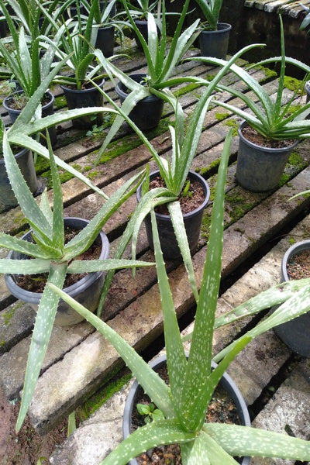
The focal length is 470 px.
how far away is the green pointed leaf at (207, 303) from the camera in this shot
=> I'd estimate 57.8 cm.
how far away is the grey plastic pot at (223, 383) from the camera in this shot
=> I'd estimate 79.2 cm.
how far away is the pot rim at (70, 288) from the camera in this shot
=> I'd estimate 88.7 cm.
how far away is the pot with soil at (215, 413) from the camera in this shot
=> I'd estimate 79.4 cm.
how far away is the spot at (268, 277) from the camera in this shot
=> I'd estimate 108.5 cm.
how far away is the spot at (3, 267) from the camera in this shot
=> I'd estimate 83.0 cm.
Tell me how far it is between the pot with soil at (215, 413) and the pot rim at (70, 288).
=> 34.4 cm
